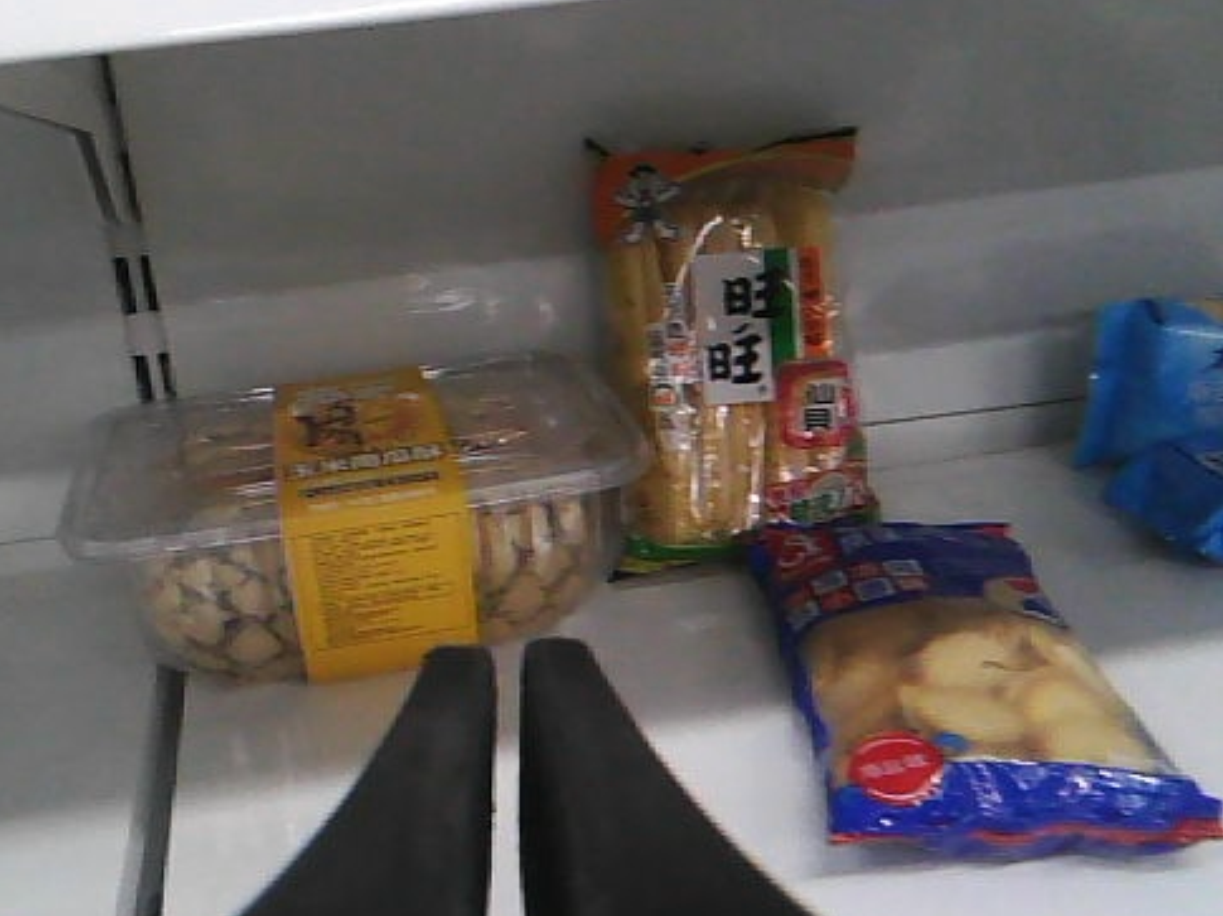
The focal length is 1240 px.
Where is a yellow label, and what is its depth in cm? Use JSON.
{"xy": [366, 465], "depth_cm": 50.7}
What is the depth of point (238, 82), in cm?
56.9
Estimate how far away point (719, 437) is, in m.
0.58
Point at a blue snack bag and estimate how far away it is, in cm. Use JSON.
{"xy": [1214, 362], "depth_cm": 60.7}
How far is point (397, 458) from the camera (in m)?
0.51
